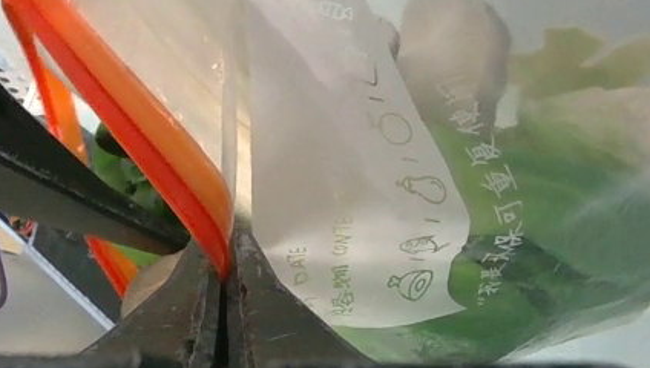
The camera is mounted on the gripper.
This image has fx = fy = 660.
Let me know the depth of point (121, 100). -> 12.5cm
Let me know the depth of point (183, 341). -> 8.0cm
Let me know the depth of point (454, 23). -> 36.7cm
